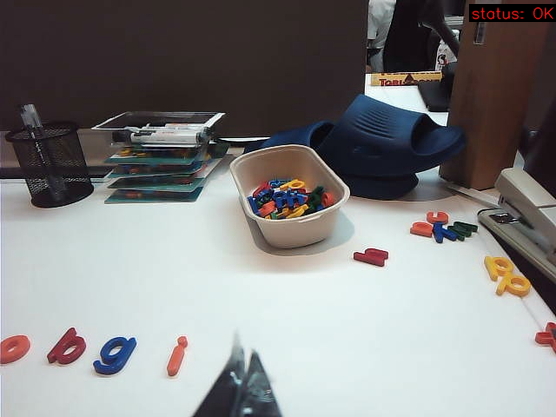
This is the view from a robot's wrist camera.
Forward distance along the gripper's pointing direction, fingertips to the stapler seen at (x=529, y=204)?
27.0 cm.

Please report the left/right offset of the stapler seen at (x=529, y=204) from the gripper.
Right 24.0 cm.

